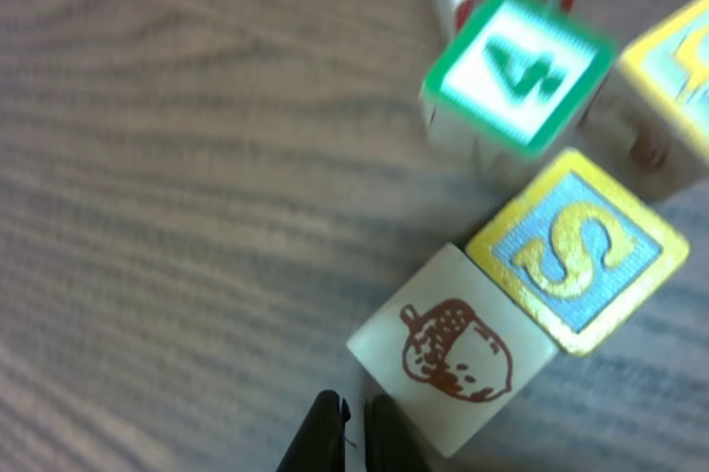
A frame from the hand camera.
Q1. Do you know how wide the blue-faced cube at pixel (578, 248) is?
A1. 3.0 cm

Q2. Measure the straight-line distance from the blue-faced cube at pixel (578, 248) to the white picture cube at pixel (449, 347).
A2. 3.1 cm

